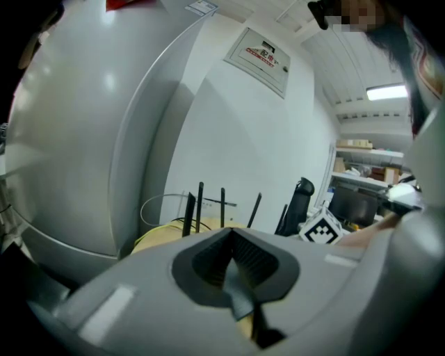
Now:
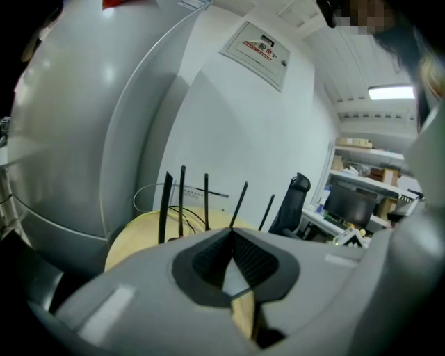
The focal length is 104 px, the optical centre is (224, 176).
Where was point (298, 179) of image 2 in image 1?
[302, 184]
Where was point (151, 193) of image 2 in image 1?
[158, 205]
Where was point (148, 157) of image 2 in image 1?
[153, 167]
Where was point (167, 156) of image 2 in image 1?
[174, 167]
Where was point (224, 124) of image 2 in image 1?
[230, 133]
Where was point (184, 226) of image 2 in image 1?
hidden
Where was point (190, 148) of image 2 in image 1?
[197, 158]
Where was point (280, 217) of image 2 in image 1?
[286, 222]
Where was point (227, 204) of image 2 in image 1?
[235, 212]
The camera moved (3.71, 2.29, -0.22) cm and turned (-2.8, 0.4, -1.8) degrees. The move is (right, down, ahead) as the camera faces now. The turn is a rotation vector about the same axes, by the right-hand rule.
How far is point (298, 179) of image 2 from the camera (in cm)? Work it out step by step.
Same point in image 1: (302, 184)
Lens distortion: too large to triangulate
Depth ≈ 86.5 cm
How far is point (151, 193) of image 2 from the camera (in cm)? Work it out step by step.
Same point in image 1: (158, 205)
Lens distortion: too large to triangulate
Depth ≈ 61.3 cm
